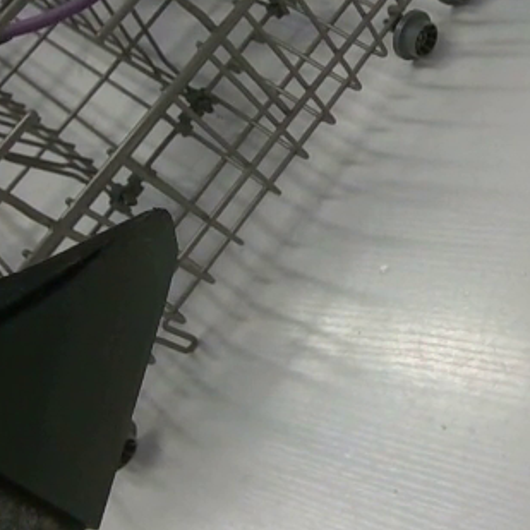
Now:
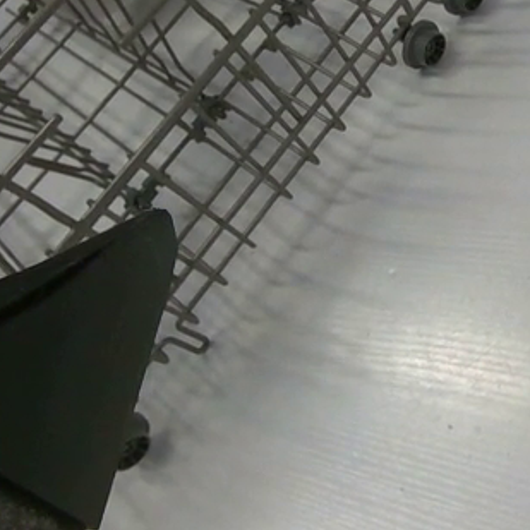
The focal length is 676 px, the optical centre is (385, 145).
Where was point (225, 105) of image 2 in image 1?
[212, 98]
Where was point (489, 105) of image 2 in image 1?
[483, 97]
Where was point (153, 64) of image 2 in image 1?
[137, 56]
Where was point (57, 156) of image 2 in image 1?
[40, 152]
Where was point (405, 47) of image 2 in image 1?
[396, 37]
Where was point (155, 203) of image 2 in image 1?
[141, 199]
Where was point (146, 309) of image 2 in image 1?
on the gripper
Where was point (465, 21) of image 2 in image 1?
[458, 11]
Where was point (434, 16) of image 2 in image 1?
[426, 6]
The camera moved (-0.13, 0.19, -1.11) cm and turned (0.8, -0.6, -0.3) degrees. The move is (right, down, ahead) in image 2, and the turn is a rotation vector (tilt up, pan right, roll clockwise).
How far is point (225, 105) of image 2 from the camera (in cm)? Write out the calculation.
In image 1: (212, 98)
Lens distortion: small
Without the rotation = (212, 98) rotated by (-0.8, 0.6, 0.3) degrees = (220, 107)
Disparity in x = 220 - 225 = -5 px, too small to triangulate
Depth ≈ 50.8 cm
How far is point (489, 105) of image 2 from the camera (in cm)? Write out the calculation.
In image 1: (483, 97)
Lens distortion: small
Without the rotation = (483, 97) rotated by (-0.8, 0.6, 0.3) degrees = (490, 107)
Disparity in y = 107 - 105 = 2 px, too small to triangulate
Depth ≈ 46.2 cm
